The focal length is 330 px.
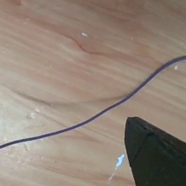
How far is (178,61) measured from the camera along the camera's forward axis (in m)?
0.249

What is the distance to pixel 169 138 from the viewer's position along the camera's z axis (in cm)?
12.4

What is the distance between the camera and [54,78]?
0.790 feet

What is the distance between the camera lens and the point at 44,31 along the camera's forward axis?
0.230 m

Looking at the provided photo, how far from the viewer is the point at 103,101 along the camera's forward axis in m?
0.251

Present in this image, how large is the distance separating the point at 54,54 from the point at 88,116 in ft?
0.176

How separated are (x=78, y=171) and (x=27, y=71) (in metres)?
0.089

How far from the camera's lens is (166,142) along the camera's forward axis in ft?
0.391

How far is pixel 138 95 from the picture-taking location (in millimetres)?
253

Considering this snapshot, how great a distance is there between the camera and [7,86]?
23.8cm

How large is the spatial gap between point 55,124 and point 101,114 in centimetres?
3.5

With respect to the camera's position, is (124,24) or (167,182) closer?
(167,182)

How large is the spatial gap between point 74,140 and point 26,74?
6.3 centimetres

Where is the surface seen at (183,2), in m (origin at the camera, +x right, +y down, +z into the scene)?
(0.060, -0.062, 0.237)

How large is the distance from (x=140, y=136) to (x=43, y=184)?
154 mm

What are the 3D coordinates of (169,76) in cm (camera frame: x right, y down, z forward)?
(5.3, -1.2, 25.1)

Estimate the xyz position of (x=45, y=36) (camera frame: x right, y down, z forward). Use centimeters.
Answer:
(-3.3, -4.0, 23.1)

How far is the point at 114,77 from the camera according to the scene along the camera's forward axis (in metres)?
0.246
